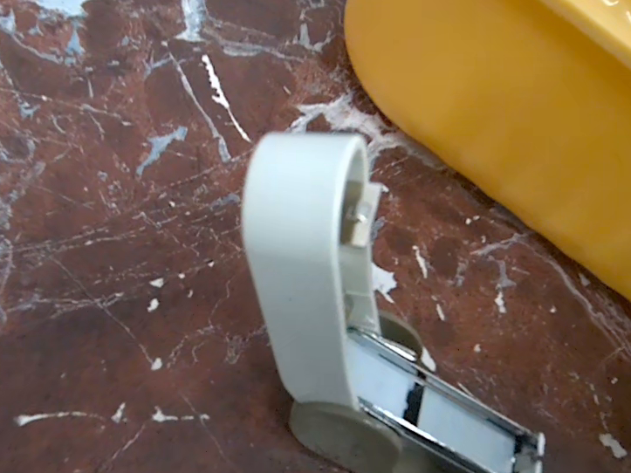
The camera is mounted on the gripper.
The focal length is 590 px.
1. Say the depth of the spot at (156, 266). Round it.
15 centimeters.
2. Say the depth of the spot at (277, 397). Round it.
14 centimeters.
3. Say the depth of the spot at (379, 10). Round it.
19 centimeters.
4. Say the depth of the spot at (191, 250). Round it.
16 centimeters.
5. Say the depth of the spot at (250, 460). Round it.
13 centimeters.
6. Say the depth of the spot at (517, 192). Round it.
20 centimeters.
